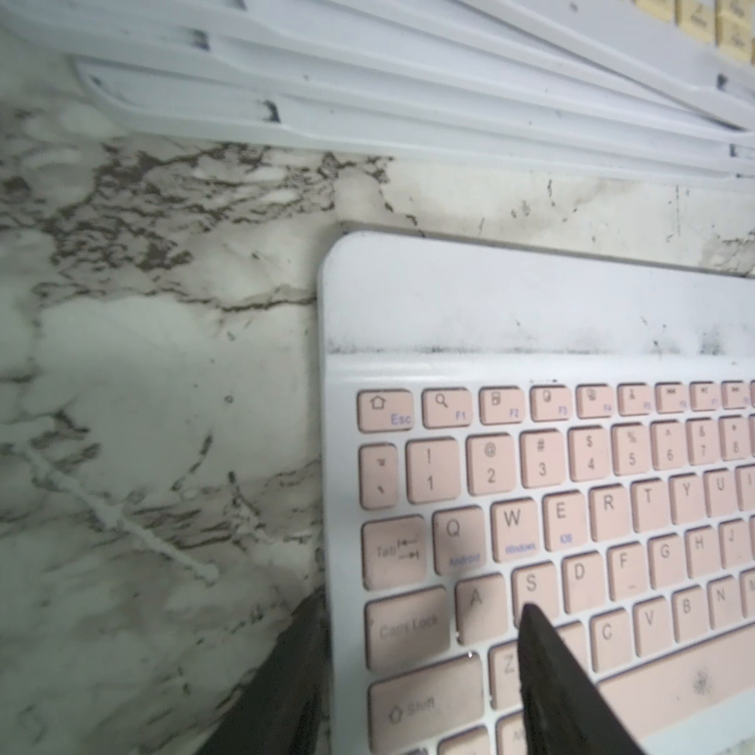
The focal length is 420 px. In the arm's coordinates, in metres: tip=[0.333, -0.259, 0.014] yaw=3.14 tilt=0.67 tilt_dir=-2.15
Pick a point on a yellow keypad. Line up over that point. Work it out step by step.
Yellow keypad: at (699, 27)
Spot straight below the gripper: (414, 623)
Offset right in the image ≈ 0.078 m
Offset up in the image ≈ 0.144 m
Image right, in the arm's axes = (cos(yaw), sin(yaw)) = (cos(3.14), sin(3.14)) = (-1.000, 0.002)
Image up, in the arm's axes = (-sin(yaw), cos(yaw)) = (-0.002, -1.000)
Move = offset right * image right + offset up * image up = 0.078 * (-1.000, 0.002) + 0.144 * (-0.002, -1.000) = (-0.078, -0.144) m
Goal = tip + move = (0.333, -0.259) + (-0.078, -0.144) = (0.255, -0.403) m
Length of the move = sqrt((-0.078)^2 + (-0.144)^2) = 0.164 m
Lined up to begin with (within 0.02 m)? 0.164 >= 0.02, so no
